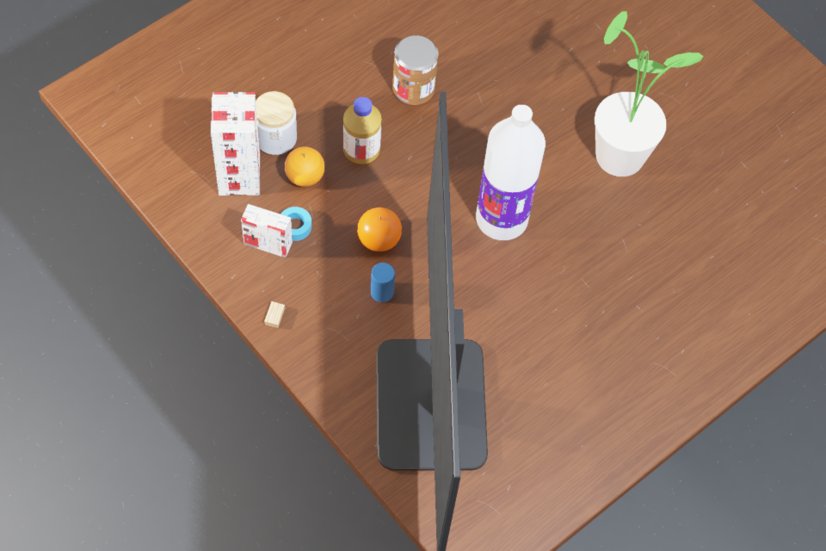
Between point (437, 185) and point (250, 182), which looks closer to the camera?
point (437, 185)

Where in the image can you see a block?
(274, 314)

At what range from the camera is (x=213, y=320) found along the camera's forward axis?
10.326 ft

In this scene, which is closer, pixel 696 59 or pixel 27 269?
pixel 696 59

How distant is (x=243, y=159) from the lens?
2.466 meters

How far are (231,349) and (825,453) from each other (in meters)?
1.217

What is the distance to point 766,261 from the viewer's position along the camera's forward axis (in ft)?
8.367

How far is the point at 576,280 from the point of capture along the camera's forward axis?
2.517 metres

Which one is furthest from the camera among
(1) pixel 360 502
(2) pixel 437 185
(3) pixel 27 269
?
(3) pixel 27 269

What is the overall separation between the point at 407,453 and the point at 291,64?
75.9cm

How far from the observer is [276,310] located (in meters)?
2.453

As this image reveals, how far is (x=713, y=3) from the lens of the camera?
2.800 metres

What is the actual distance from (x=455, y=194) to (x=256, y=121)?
1.172ft

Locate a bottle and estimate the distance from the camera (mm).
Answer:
(510,176), 2368 mm

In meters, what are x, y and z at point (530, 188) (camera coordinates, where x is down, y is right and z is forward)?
(-0.138, 0.186, 2.420)

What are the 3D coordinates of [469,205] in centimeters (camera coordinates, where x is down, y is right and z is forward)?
(-11.8, 9.5, 257.5)

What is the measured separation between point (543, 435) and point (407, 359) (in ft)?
0.803

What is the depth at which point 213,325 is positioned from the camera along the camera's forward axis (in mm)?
3143

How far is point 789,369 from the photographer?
3.154 meters
